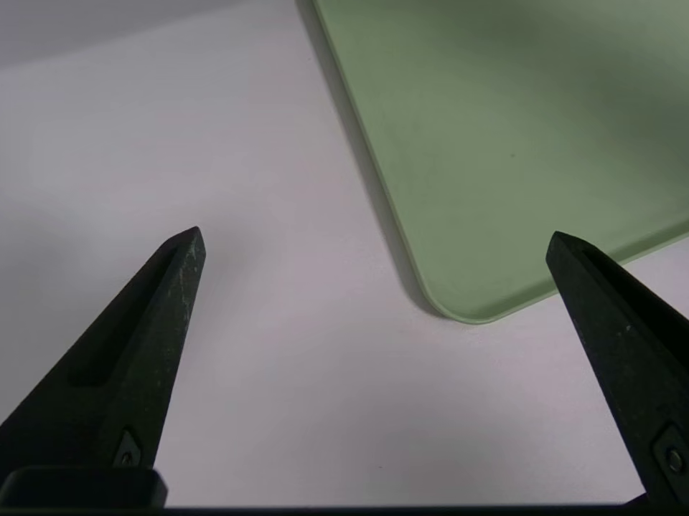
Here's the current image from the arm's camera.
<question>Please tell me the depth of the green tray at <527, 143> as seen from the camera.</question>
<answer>28.9 centimeters</answer>
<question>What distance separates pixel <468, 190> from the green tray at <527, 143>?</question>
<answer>5.1 centimeters</answer>
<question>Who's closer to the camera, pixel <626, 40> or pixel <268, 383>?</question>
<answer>Pixel <268, 383></answer>
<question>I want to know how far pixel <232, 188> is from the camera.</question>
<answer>25.8 centimeters</answer>
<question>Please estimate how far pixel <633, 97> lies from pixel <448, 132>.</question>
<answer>13.3 centimeters</answer>
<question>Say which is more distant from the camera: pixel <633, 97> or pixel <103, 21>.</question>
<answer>Pixel <633, 97></answer>
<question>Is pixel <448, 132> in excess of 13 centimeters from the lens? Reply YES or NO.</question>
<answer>YES</answer>
